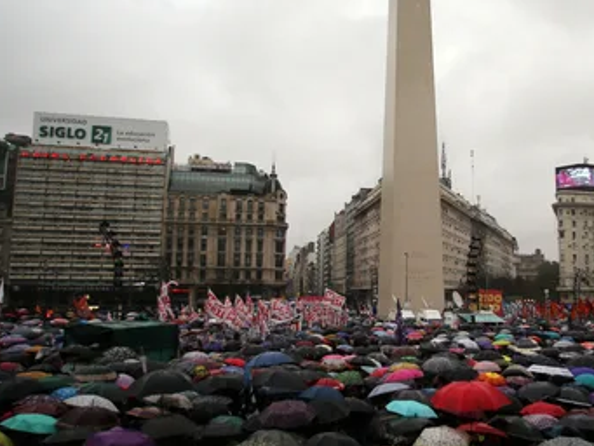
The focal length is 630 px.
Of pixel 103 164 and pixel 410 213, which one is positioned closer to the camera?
pixel 410 213

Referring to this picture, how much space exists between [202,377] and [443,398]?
6530mm

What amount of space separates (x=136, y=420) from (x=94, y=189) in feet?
239

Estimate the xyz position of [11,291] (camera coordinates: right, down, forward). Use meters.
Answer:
(-31.55, 7.88, 76.71)

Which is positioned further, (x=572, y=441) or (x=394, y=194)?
(x=394, y=194)

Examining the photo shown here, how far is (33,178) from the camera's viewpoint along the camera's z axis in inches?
3106

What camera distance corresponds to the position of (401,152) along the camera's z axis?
36.5 meters

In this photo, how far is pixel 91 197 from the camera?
79.4 m

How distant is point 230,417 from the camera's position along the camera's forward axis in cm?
880

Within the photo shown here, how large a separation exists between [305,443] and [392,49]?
107ft

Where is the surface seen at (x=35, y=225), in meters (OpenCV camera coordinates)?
(-29.55, 0.42, 78.45)

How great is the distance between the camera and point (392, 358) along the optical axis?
53.2 ft

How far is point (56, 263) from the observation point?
255 feet

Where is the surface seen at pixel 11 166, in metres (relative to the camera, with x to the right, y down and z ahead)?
(-34.98, -6.94, 85.57)

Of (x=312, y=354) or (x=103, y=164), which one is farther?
(x=103, y=164)

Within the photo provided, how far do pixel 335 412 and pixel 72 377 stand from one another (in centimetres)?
636

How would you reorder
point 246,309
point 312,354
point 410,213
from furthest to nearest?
point 410,213 → point 246,309 → point 312,354

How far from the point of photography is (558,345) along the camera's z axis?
18.6 metres

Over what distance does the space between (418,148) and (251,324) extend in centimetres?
1687

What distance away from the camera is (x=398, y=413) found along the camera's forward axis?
9069 mm

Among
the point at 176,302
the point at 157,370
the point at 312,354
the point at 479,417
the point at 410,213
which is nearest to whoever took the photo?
the point at 479,417

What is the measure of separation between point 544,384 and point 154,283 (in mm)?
63187

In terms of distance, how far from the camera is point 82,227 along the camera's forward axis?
7874cm
